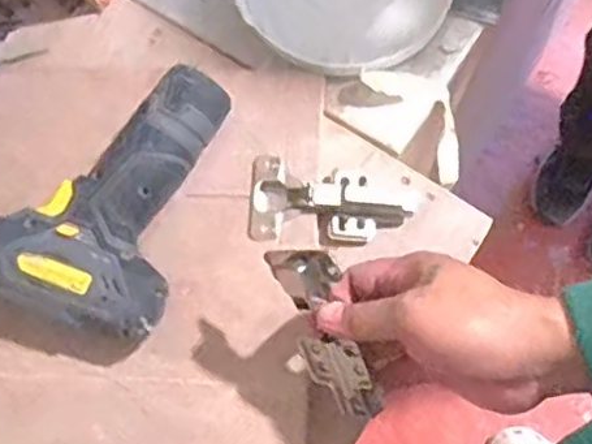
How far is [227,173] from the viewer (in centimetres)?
57.2

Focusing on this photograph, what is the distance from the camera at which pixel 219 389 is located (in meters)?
0.531

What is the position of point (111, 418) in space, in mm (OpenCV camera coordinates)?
(-119, 128, 531)

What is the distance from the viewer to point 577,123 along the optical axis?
1335mm

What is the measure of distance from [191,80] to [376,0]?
0.564 ft

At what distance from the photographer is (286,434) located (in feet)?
1.721

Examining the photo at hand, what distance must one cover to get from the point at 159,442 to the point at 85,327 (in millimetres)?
89

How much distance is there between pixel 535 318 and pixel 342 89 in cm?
27.3

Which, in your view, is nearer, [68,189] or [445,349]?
[445,349]

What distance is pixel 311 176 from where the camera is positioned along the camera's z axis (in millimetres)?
572

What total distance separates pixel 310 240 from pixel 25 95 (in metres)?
0.250

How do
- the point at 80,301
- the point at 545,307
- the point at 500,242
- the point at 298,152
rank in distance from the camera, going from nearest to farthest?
the point at 545,307 < the point at 80,301 < the point at 298,152 < the point at 500,242

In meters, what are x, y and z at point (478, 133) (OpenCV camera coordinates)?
(0.334, -0.162, 1.421)

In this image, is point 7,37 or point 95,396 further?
point 7,37

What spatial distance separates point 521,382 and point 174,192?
277 mm

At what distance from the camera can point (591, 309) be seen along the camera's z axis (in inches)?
15.23

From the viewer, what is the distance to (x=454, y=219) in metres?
0.570

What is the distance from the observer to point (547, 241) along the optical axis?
4.678 ft

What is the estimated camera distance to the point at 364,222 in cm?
56.5

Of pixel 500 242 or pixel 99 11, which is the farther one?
pixel 500 242

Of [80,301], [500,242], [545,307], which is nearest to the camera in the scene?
[545,307]

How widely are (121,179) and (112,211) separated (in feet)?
0.072

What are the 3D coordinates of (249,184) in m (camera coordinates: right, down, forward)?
(-0.033, -0.027, 0.570)
